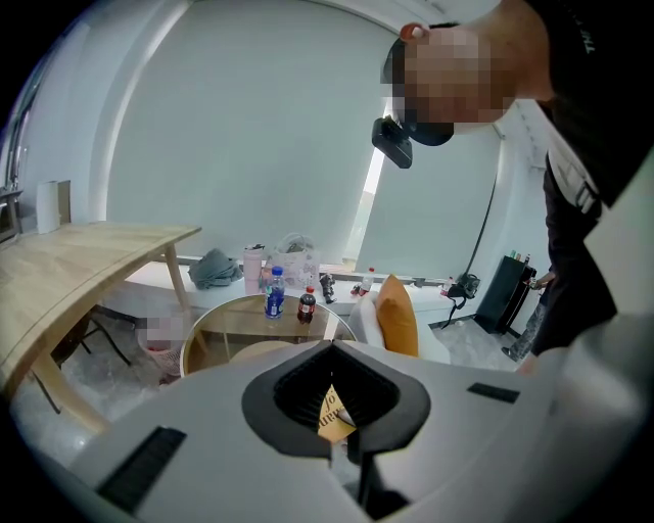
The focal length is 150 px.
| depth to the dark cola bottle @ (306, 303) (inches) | 21.1 |
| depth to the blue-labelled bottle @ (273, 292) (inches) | 20.5 |
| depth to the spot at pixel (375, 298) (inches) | 28.2 |
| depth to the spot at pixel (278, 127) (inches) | 25.4 |
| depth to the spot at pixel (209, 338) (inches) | 15.4 |
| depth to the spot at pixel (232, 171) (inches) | 26.5 |
